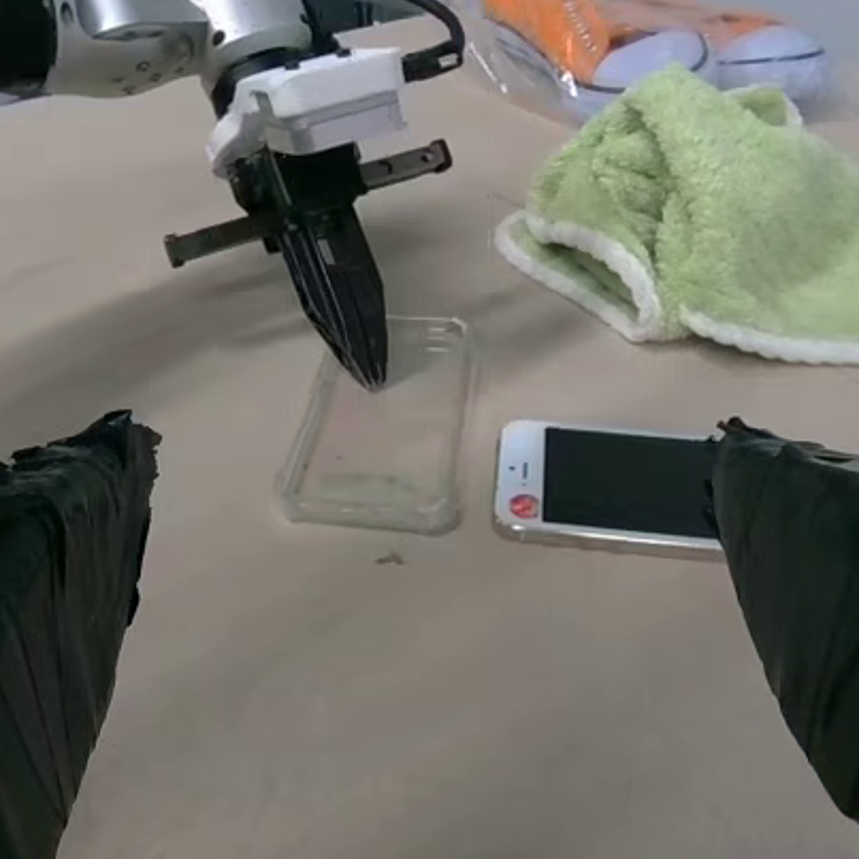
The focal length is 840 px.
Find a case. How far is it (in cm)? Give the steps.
Position in the image: (386, 425)
Edge pixels: (306, 413), (463, 429)
Size in pixels = sqrt((463 - 306)^2 + (429 - 413)^2) = 158 px
Actual size ≈ 6.0 cm
Depth = focal length * actual size / size in pixels = 840 * 6.0 / 158 = 31.9 cm
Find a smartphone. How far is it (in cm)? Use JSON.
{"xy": [608, 487], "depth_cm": 28.1}
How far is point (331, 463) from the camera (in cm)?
30.1
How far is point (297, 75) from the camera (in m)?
0.28
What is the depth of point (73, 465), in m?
0.08
